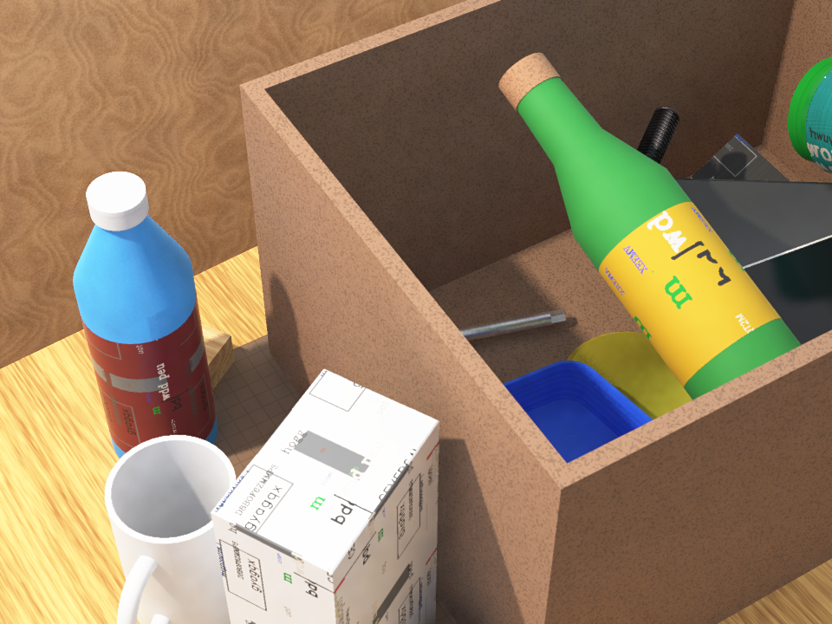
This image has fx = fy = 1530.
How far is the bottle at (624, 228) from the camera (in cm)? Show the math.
True size ≈ 5.8 cm
Opposite edges: (589, 256), (680, 187)
Size in pixels = √((680 − 589)² + (256 − 187)²) = 114 px
Distance from the camera = focal length × true size ÷ size in pixels = 1530 × 5.8 ÷ 114 = 77.8 cm
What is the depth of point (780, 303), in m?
0.830
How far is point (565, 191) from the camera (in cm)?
80.0
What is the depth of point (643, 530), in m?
0.709
